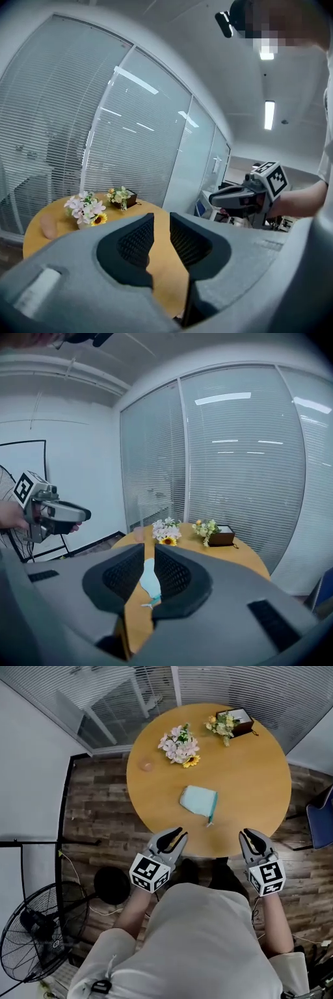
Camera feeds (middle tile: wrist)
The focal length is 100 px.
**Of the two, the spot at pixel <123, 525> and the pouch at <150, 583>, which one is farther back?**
the spot at pixel <123, 525>

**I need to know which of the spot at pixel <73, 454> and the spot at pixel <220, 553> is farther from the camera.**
the spot at pixel <73, 454>

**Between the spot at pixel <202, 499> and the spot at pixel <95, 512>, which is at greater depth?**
the spot at pixel <95, 512>

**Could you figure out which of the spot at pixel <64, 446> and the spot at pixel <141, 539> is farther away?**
the spot at pixel <64, 446>

